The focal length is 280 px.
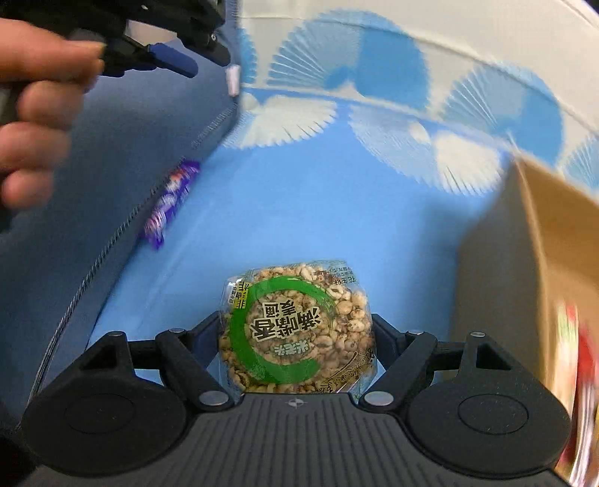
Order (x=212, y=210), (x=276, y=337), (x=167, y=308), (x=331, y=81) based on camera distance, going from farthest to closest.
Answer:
(x=331, y=81)
(x=212, y=210)
(x=167, y=308)
(x=276, y=337)

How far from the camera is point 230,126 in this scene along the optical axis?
447 millimetres

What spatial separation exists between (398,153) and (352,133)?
0.083 meters

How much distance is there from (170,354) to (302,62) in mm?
488

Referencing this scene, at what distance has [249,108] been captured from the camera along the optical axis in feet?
1.551

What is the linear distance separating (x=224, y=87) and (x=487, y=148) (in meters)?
0.467

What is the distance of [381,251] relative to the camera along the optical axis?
29.1 centimetres

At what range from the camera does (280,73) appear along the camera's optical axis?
1.398 feet

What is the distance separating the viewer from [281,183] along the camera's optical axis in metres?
0.358

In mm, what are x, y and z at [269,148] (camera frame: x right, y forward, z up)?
(-42, 407, 155)

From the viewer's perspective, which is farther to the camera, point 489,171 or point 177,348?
point 489,171

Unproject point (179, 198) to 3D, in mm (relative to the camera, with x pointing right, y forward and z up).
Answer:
(-145, 321, 64)

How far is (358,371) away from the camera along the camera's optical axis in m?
0.100

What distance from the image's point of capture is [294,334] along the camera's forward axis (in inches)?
4.05

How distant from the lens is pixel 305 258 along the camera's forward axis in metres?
0.287

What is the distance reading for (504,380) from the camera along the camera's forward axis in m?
0.052

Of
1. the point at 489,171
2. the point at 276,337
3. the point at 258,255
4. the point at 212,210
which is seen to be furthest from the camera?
the point at 489,171

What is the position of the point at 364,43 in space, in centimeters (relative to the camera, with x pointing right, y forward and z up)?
(11.1, 35.7, 34.0)

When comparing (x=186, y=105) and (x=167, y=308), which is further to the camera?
(x=186, y=105)

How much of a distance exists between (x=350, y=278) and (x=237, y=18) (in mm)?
505

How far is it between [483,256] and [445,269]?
0.239 feet

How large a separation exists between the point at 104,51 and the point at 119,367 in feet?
0.663
